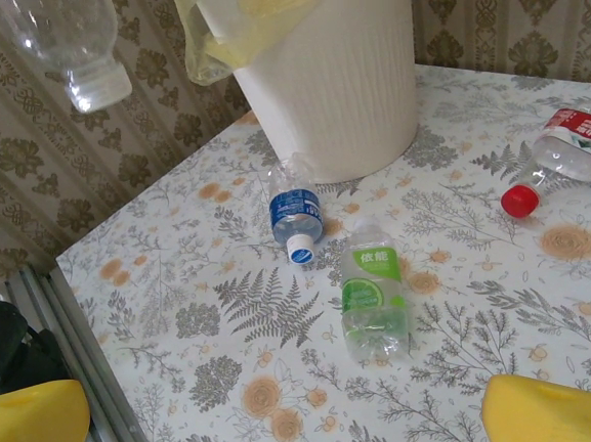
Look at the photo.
- To keep a tool well away from the red cap near (519, 202), on which side of the blue label near (296, 202) should it wait, right or left in the image?
- left
- If this image were spun half a turn, would the gripper appear left of the red cap near (519, 202)?
- no
